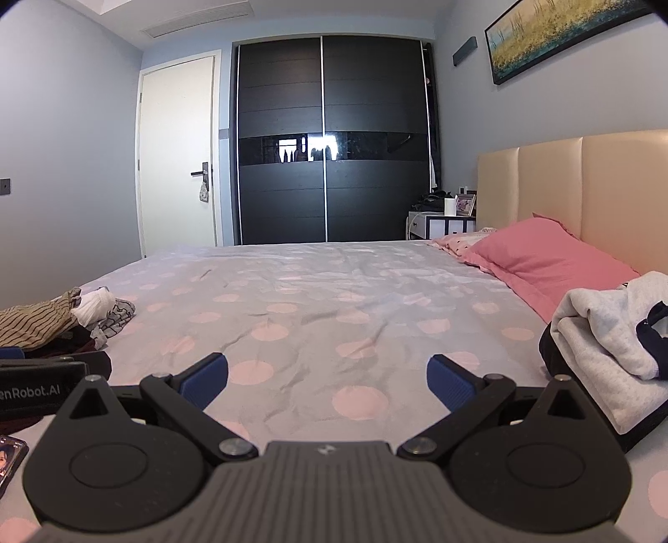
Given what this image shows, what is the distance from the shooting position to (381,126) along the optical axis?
7.764ft

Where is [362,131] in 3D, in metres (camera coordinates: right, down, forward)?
(0.275, -1.241, 2.379)

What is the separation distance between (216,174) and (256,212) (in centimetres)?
48.0

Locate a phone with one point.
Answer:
[8,460]

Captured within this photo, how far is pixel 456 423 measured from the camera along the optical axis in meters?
0.063

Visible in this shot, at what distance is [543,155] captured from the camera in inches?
40.17

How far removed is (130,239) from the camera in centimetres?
234.4

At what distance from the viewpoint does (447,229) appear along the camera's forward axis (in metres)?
1.824

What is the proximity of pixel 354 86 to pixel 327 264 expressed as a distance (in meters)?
1.959

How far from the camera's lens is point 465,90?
1.781 metres

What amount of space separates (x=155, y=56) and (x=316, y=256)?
272.2 cm

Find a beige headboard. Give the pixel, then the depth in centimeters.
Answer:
(585, 188), 80.1 centimeters

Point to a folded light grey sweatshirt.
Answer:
(610, 330)

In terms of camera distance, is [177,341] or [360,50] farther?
[360,50]

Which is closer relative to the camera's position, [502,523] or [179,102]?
[502,523]

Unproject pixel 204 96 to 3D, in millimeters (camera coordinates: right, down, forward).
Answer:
(-1082, -1603, 2216)

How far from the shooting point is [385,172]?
96.85 inches

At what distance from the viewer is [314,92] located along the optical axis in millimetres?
2288

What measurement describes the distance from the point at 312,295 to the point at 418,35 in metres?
2.724

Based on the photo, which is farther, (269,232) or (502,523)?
(269,232)
